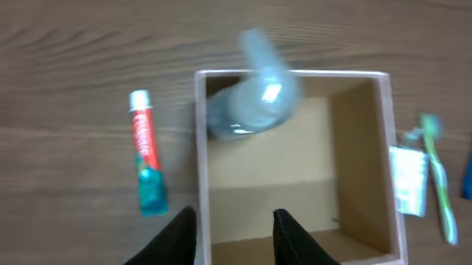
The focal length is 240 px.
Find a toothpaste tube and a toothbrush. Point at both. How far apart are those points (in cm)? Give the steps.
Toothpaste tube: at (153, 191), depth ≈ 28.7 cm
Toothbrush: at (430, 121), depth ≈ 36.5 cm
Gap in the image plane ≈ 40.8 cm
Depth gap = 36.5 - 28.7 = 7.8 cm
Distance = sqrt(gap in the image plane^2 + depth gap^2) = sqrt(40.8^2 + 7.8^2) = 41.5 cm
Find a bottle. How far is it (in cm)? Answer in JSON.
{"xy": [248, 107], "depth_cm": 18.4}
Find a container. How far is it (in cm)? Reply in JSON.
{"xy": [308, 168], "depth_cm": 32.2}
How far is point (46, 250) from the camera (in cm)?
26.2
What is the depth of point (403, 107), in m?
0.36
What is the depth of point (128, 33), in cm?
30.0
